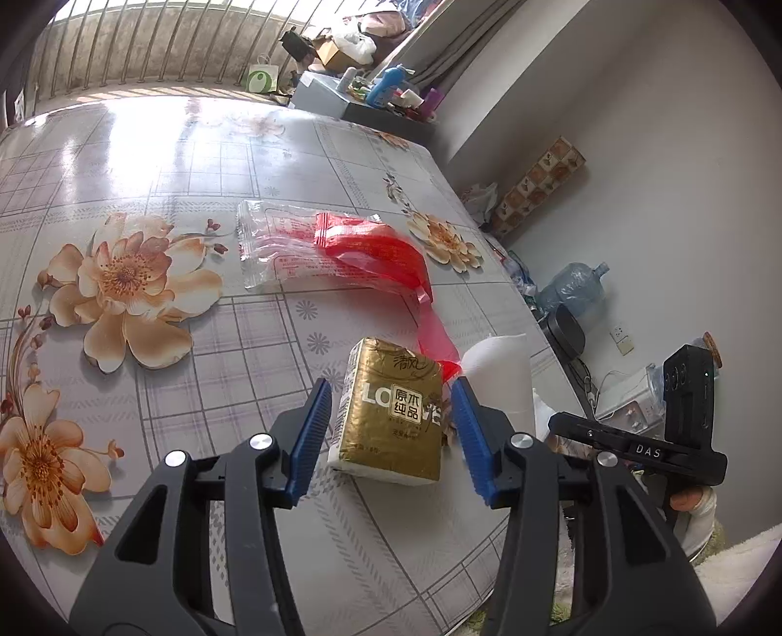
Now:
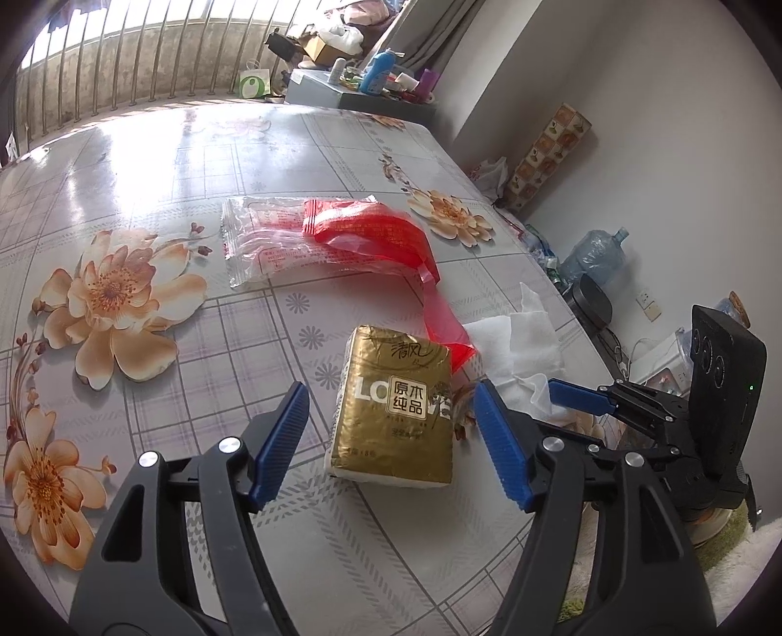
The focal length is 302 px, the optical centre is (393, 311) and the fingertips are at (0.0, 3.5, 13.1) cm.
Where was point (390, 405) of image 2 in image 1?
[392, 409]
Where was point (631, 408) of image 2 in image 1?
[600, 434]
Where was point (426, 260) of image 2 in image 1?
[423, 282]
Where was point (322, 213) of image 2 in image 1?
[333, 228]
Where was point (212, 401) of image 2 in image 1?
[225, 394]
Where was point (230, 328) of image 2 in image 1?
[243, 326]
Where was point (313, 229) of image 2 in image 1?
[324, 242]
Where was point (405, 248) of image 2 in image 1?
[407, 270]
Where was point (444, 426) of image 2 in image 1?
[435, 431]
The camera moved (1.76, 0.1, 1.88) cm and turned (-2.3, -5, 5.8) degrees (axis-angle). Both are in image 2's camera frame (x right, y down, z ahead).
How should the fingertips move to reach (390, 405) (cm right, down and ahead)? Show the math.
Same point in image 1: (392, 409)
Lens distortion: small
With the camera's turn undone = (392, 409) rotated by (2.3, 5, -5.8) degrees = (427, 394)
Shift in x = 427 − 390 = 37 px
Pixels from centre = 427 − 393 = 34 px
Depth = (focal length × move right − pixels from centre × move ahead) / shift = (302 × 1.76 − 34 × 1.88) / 37 = (531.52 − 63.92) / 37 = 467.6 / 37 = 12.6 cm
Right of the camera ≈ -0.1 cm
Down from the camera ≈ 4.1 cm
Offset = (right, down, depth) − fingertips = (-0.1, 4.1, 12.6) − (0.0, 3.5, 13.1) = (-0.1, 0.6, -0.5) cm
Between the fingers? yes
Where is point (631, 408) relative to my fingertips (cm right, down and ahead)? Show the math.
Same point in image 1: (600, 434)
Lens distortion: too large to triangulate
Depth by eye ≈ 16.1 cm
Right of the camera ≈ 17.5 cm
Down from the camera ≈ 7.1 cm
Offset = (right, down, depth) − fingertips = (17.5, 7.1, 16.1) − (0.0, 3.5, 13.1) = (17.5, 3.6, 3.0) cm
Between the fingers? no
